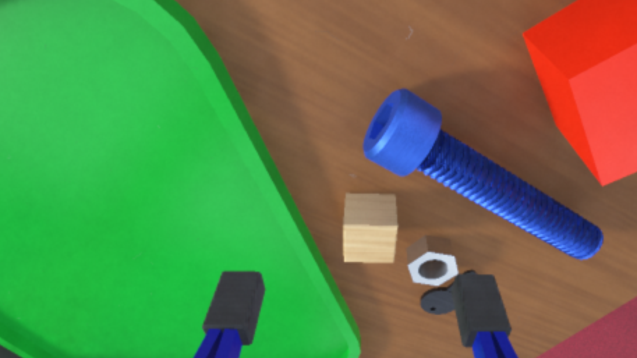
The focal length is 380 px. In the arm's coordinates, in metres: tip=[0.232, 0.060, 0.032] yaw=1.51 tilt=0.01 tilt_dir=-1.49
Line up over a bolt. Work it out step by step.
Bolt: at (471, 173)
Going straight down, the gripper lands at: (363, 102)
Offset right in the picture ≈ 0.046 m
Offset up in the picture ≈ -0.019 m
Picture right, in the arm's axes = (cos(yaw), sin(yaw)) = (cos(1.51), sin(1.51)) = (0.061, 0.998)
Picture up, in the arm's axes = (-sin(yaw), cos(yaw)) = (-0.998, 0.061)
Move = offset right · picture right + offset up · picture up = 0.046 · (0.061, 0.998) + (-0.019) · (-0.998, 0.061) = (0.022, 0.045) m
New position = tip + move = (0.232, 0.060) + (0.022, 0.045) = (0.254, 0.105) m
Distance to move = √(0.022² + 0.045²) = 0.050 m
Lined up already (within 0.02 m)? 0.050 ≥ 0.02, so no
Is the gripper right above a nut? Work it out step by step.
Nut: at (434, 268)
Going straight down, the gripper lands at: (363, 102)
Offset right in the picture ≈ 0.044 m
Offset up in the picture ≈ -0.099 m
Picture right, in the arm's axes = (cos(yaw), sin(yaw)) = (cos(1.51), sin(1.51)) = (0.061, 0.998)
Picture up, in the arm's axes = (-sin(yaw), cos(yaw)) = (-0.998, 0.061)
Move = offset right · picture right + offset up · picture up = 0.044 · (0.061, 0.998) + (-0.099) · (-0.998, 0.061) = (0.101, 0.038) m
New position = tip + move = (0.232, 0.060) + (0.101, 0.038) = (0.333, 0.098) m
Distance to move = √(0.101² + 0.038²) = 0.108 m
Lined up (within 0.02 m)? 0.108 ≥ 0.02, so no
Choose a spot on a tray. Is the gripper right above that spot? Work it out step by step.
Tray: at (106, 184)
Going straight down, the gripper lands at: (363, 102)
Offset right in the picture ≈ -0.126 m
Offset up in the picture ≈ -0.045 m
Picture right, in the arm's axes = (cos(yaw), sin(yaw)) = (cos(1.51), sin(1.51)) = (0.061, 0.998)
Picture up, in the arm's axes = (-sin(yaw), cos(yaw)) = (-0.998, 0.061)
Move = offset right · picture right + offset up · picture up = -0.126 · (0.061, 0.998) + (-0.045) · (-0.998, 0.061) = (0.037, -0.128) m
New position = tip + move = (0.232, 0.060) + (0.037, -0.128) = (0.269, -0.068) m
Distance to move = √(0.037² + (-0.128)²) = 0.133 m
Lined up (within 0.02 m)? 0.133 ≥ 0.02, so no
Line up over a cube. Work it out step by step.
Cube: at (370, 227)
Going straight down, the gripper lands at: (363, 102)
Offset right in the picture ≈ 0.005 m
Offset up in the picture ≈ -0.049 m
Picture right, in the arm's axes = (cos(yaw), sin(yaw)) = (cos(1.51), sin(1.51)) = (0.061, 0.998)
Picture up, in the arm's axes = (-sin(yaw), cos(yaw)) = (-0.998, 0.061)
Move = offset right · picture right + offset up · picture up = 0.005 · (0.061, 0.998) + (-0.049) · (-0.998, 0.061) = (0.049, 0.002) m
New position = tip + move = (0.232, 0.060) + (0.049, 0.002) = (0.281, 0.062) m
Distance to move = √(0.049² + 0.002²) = 0.049 m
Lined up already (within 0.02 m)? 0.049 ≥ 0.02, so no
